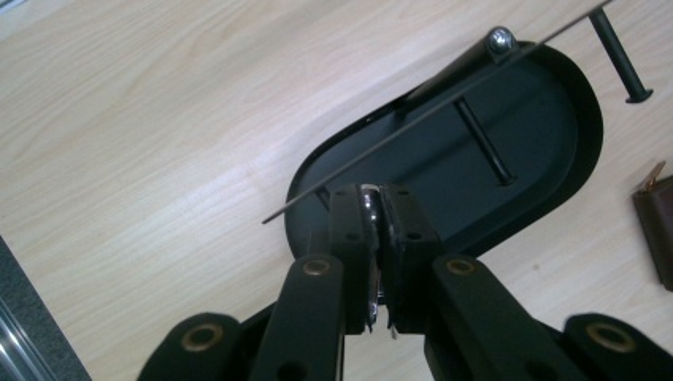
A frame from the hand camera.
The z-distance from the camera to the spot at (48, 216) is 30 centimetres.
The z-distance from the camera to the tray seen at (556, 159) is 32 centimetres.
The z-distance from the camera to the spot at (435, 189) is 32 centimetres.
